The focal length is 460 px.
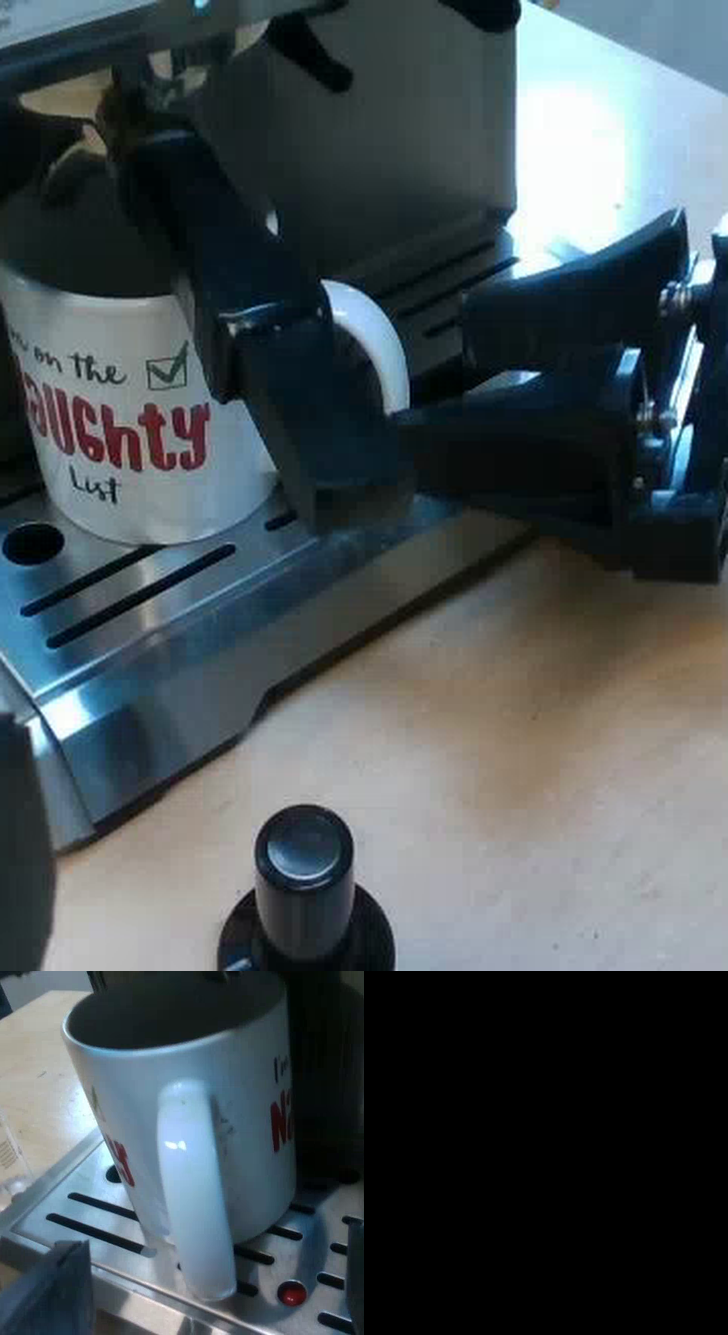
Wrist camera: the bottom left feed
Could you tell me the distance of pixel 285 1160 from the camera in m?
0.185

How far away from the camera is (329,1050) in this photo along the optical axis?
20.6cm

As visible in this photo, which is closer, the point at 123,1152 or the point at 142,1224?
the point at 123,1152

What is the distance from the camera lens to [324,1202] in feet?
0.677

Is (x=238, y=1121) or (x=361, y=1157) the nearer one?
(x=238, y=1121)

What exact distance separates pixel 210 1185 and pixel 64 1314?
0.160 feet

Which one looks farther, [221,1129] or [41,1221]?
[41,1221]

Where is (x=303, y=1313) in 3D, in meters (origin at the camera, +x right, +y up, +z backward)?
(0.044, -0.059, -0.167)

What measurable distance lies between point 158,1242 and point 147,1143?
62 millimetres

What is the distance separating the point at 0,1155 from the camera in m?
0.308

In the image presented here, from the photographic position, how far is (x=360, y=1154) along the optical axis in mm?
224

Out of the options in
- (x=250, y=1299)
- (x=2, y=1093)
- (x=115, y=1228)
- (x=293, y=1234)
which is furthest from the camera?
(x=2, y=1093)

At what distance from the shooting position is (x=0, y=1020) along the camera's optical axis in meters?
0.652

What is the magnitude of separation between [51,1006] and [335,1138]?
532 mm

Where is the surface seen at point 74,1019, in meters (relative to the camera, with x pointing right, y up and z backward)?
(-0.039, 0.049, -0.175)

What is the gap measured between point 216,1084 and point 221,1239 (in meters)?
0.048

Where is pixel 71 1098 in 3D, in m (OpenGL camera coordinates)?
(-0.103, 0.051, -0.443)

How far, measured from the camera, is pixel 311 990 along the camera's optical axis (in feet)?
0.631

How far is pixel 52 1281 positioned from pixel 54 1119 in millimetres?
347

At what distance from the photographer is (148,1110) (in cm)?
15.0

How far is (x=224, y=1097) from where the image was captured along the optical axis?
148 millimetres

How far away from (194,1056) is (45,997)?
24.36 inches

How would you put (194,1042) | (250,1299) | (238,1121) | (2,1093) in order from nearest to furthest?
(194,1042) → (238,1121) → (250,1299) → (2,1093)
